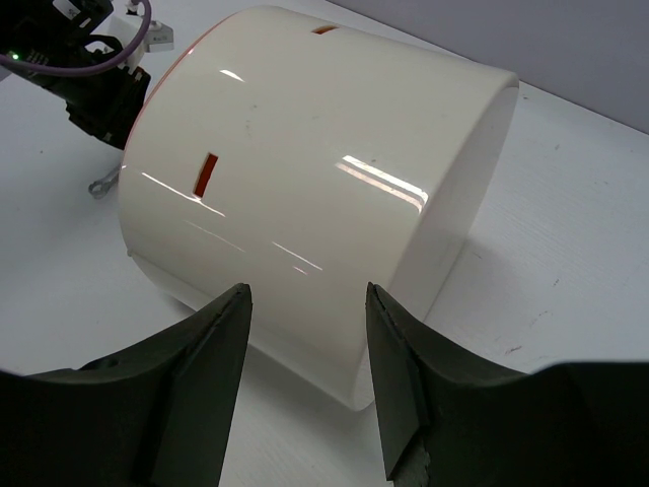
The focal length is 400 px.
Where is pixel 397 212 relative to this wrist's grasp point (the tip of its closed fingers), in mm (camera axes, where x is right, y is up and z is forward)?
(37, 33, 22)

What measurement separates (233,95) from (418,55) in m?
0.100

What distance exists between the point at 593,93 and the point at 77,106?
579 mm

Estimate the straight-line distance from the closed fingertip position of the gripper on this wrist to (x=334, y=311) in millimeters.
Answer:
38

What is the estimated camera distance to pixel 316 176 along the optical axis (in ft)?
0.601

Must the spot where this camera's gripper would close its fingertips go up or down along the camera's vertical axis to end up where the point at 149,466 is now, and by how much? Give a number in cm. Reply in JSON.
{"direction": "down", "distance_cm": 2.2}

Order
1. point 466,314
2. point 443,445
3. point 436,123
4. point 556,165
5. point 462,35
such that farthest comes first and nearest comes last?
point 462,35, point 556,165, point 466,314, point 436,123, point 443,445

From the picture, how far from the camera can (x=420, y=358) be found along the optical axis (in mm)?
80

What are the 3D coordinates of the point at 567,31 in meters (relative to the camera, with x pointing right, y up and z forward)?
(0.256, 0.229, 0.414)

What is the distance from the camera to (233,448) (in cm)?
36.4

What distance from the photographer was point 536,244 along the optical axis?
395 mm

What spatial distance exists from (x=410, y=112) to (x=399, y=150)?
22 millimetres

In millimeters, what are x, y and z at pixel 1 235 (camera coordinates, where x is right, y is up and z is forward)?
(-450, 19, 546)

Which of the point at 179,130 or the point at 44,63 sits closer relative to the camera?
the point at 179,130

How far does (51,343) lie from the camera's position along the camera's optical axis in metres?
0.453

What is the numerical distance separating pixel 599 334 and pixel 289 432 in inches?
11.46

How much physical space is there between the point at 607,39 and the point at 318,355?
43.4 centimetres

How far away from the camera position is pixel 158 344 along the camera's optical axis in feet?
0.290

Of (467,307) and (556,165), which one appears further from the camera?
(556,165)

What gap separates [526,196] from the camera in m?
0.421

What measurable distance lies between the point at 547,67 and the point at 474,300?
0.293m

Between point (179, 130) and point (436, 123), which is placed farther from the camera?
point (179, 130)

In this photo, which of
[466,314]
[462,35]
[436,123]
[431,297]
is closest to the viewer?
[436,123]

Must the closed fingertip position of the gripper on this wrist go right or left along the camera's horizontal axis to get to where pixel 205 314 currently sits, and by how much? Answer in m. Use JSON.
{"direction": "left", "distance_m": 0.027}

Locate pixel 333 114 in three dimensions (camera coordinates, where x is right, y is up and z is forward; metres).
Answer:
(0.004, 0.065, 0.191)

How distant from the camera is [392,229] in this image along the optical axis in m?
0.172

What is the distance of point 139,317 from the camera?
44.7 cm
